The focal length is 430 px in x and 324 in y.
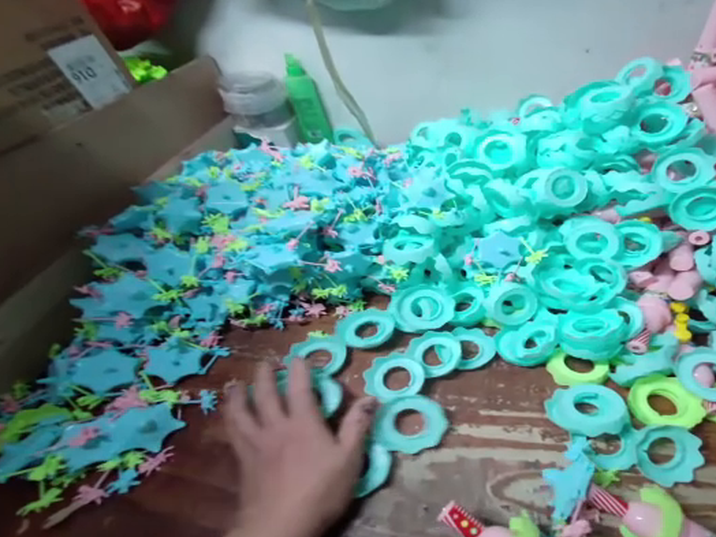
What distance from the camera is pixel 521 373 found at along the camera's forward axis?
1.267 ft

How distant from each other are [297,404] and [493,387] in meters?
0.173

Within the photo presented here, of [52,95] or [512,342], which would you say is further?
[52,95]

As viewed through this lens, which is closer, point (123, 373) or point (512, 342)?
point (512, 342)

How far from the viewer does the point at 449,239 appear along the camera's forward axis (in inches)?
18.56

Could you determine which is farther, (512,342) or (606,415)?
(512,342)

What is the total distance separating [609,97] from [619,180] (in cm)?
11.9

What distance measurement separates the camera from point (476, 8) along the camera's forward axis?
0.532 meters

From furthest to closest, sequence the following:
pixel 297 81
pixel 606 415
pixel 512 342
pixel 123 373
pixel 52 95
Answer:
pixel 297 81 > pixel 52 95 > pixel 123 373 > pixel 512 342 > pixel 606 415

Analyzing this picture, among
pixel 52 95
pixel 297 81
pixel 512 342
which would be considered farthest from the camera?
pixel 297 81

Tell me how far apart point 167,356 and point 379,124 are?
0.518 meters

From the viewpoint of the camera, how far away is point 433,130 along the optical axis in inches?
21.88

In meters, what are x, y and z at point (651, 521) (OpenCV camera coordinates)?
(0.192, 0.223, 0.244)

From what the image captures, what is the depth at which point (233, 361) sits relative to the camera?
0.471 metres

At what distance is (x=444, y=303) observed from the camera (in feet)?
1.385

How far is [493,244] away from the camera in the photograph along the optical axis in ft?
1.331

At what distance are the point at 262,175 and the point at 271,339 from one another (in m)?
0.264

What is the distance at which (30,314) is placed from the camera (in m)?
0.478

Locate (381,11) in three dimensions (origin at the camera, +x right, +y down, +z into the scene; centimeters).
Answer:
(3.7, -44.0, 56.4)

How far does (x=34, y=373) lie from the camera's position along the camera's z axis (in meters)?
0.501

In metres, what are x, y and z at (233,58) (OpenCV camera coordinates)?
(-0.170, -0.410, 0.695)

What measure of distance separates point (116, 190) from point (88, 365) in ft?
1.297

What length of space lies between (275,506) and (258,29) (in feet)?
2.449
